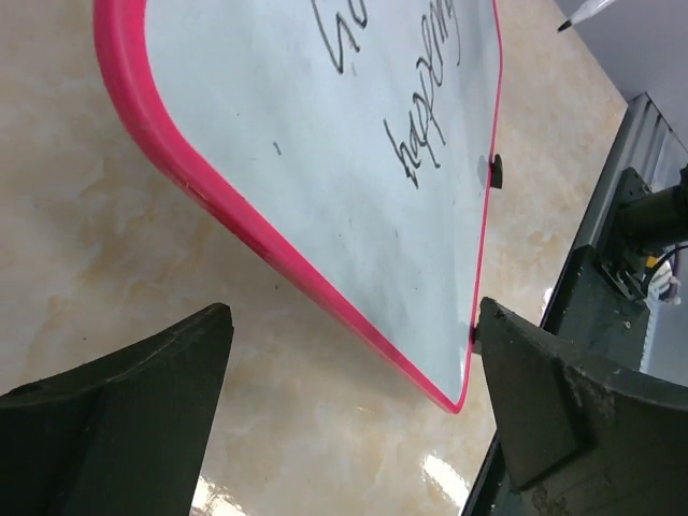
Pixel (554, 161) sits 47 cm from the camera.
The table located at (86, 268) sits 20 cm from the camera.
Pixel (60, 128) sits 22 cm from the camera.
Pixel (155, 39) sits 7 cm from the camera.
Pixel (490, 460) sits 31 cm from the camera.
